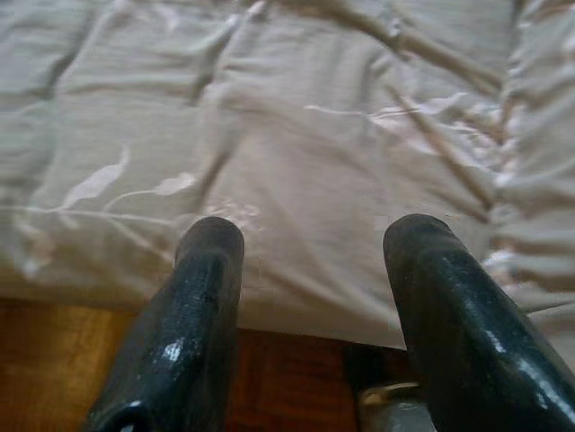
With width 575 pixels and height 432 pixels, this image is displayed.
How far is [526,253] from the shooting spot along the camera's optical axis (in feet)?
0.732

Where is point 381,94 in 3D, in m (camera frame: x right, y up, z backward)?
(0.080, 0.106, -0.313)

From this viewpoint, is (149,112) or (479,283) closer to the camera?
(479,283)

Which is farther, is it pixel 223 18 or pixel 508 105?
pixel 223 18

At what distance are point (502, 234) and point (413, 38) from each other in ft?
0.643

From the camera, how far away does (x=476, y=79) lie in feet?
1.010

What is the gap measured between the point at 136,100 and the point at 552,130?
33.2 centimetres

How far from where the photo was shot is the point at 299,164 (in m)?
0.299

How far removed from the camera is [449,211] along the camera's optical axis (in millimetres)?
288

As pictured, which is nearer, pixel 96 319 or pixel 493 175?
pixel 493 175

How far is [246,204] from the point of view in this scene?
293 millimetres

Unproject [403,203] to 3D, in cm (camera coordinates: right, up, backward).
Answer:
(9.2, 0.9, -29.0)

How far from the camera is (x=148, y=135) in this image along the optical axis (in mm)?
311

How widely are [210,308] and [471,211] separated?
27.4 cm

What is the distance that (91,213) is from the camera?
0.975 feet

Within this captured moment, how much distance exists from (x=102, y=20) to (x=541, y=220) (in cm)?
40.3

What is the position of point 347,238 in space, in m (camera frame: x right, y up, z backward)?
(0.045, -0.018, -0.286)

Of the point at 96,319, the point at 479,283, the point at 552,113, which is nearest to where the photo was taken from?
the point at 479,283

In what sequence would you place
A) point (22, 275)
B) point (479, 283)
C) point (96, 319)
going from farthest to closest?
point (96, 319) → point (22, 275) → point (479, 283)

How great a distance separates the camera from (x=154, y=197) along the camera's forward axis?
298 mm

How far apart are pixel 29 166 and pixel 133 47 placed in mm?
141

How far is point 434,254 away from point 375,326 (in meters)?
0.225

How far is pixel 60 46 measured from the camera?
13.12 inches
